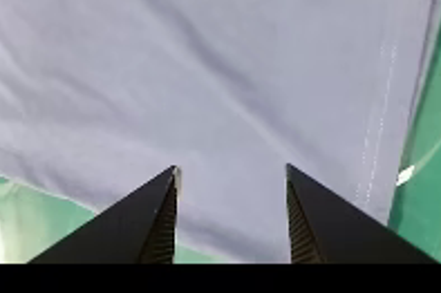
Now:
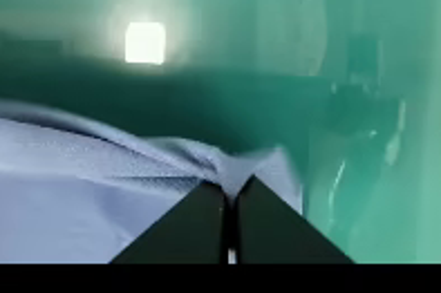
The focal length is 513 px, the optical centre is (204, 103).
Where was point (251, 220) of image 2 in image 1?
on the gripper
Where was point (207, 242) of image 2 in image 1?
on the gripper
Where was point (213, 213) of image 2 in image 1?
on the gripper
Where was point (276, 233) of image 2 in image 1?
on the gripper
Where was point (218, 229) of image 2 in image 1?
on the gripper
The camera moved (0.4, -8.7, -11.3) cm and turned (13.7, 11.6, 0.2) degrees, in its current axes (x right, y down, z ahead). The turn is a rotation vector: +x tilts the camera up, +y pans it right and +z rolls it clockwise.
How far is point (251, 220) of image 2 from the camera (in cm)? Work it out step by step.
In image 1: it moves with the camera, so can't triangulate
Depth: about 12.7 cm
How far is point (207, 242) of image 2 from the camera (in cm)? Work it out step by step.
In image 1: it moves with the camera, so can't triangulate
Depth: about 11.2 cm
